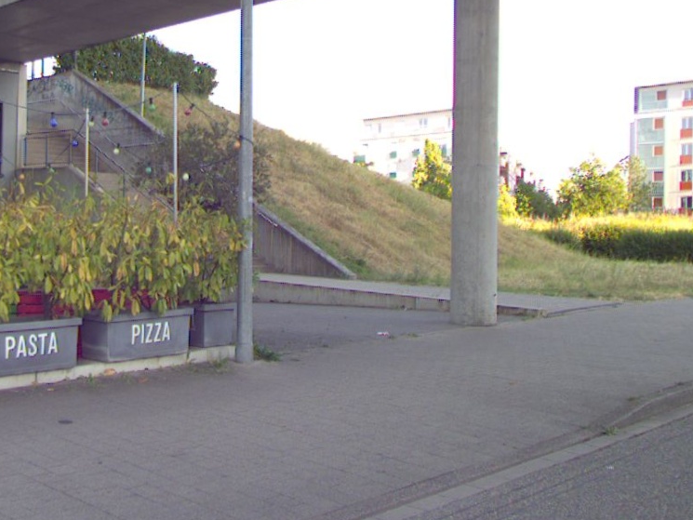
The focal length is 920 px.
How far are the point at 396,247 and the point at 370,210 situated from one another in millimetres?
3033

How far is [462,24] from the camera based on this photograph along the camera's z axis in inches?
511

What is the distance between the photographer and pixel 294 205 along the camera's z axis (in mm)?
23394

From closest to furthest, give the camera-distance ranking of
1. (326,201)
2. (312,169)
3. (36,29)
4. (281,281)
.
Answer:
(281,281), (36,29), (326,201), (312,169)

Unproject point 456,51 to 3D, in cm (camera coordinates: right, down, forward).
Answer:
(145, -276, 1318)

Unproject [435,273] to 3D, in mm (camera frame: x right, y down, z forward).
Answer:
(1894, 284, 21470)

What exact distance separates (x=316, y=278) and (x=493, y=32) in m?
7.49

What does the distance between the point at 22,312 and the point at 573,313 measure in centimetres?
887

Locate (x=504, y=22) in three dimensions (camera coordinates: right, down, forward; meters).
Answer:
(2.08, -3.10, 13.11)

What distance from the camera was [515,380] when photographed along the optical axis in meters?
8.44

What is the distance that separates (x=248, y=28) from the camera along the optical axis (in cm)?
887

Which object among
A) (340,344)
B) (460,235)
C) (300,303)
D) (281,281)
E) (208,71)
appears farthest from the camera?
(208,71)

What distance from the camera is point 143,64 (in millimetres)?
28601

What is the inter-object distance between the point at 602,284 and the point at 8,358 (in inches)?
581

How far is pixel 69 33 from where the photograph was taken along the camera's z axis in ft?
65.5

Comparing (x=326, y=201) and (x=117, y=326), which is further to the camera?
(x=326, y=201)

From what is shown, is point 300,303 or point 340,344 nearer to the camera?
point 340,344

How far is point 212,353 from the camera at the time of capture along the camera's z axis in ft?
29.3

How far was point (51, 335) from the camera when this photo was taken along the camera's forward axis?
7.32 m

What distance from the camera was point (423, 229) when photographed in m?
27.2

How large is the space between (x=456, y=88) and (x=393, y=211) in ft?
50.0

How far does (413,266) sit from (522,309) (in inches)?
229

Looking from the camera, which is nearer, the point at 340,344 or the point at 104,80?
the point at 340,344
